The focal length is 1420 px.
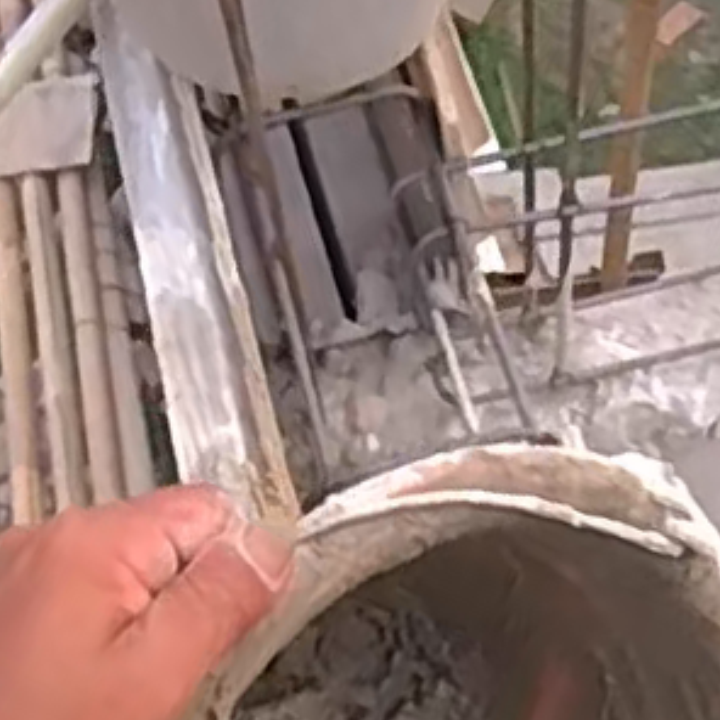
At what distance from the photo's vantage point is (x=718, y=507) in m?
1.079

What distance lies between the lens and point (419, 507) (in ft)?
1.274

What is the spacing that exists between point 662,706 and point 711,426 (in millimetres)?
490

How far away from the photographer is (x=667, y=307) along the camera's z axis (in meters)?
0.982

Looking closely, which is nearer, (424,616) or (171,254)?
(424,616)

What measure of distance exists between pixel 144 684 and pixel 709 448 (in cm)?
74.3

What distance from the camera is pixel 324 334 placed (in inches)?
38.35

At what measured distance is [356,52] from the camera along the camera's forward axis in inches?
32.49

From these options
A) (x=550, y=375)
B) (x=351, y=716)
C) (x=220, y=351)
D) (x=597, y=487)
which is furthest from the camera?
(x=550, y=375)

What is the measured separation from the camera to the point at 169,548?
0.348m

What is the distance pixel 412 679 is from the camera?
564 millimetres

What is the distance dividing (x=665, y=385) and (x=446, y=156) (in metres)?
0.233

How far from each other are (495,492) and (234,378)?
0.347 metres

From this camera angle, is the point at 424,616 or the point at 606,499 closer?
the point at 606,499

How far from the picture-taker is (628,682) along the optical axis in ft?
1.665

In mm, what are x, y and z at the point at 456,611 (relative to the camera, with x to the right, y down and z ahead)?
(38, 98, 557)

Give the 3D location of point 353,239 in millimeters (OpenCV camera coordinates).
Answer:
(-5, -89, 1051)

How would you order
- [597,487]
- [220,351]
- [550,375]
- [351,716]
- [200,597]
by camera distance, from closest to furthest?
[200,597] → [597,487] → [351,716] → [220,351] → [550,375]

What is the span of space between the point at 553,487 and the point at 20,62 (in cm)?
54.2

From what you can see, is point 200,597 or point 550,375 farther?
point 550,375

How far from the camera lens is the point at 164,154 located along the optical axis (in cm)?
82.1

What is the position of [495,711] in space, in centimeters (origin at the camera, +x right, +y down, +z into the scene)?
(5.3, 13.7, 55.6)
